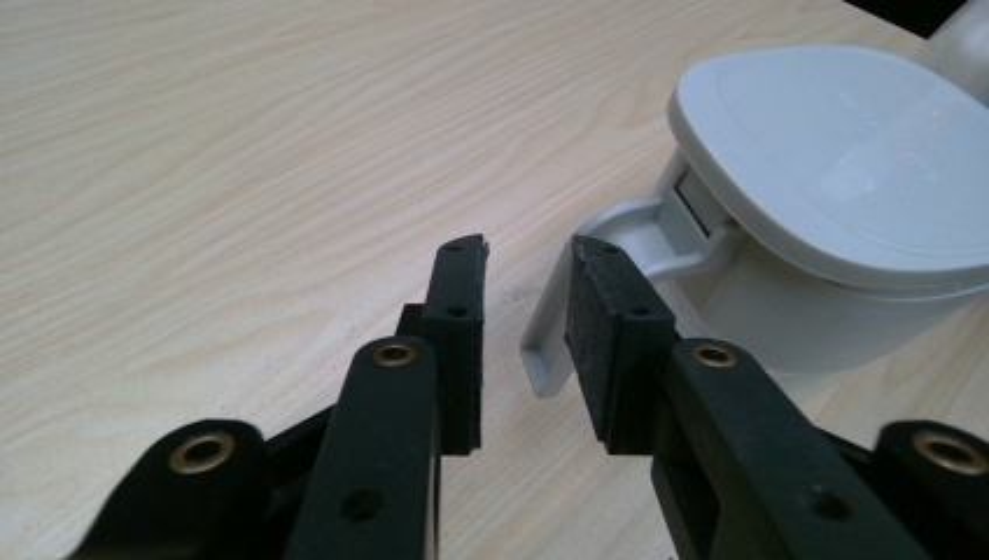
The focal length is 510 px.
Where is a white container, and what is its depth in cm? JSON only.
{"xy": [812, 225], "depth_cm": 9.9}
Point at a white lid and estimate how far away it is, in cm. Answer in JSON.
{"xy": [833, 138], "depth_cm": 11.5}
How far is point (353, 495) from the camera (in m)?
0.05
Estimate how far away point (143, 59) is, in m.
0.28
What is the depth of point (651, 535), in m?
0.17
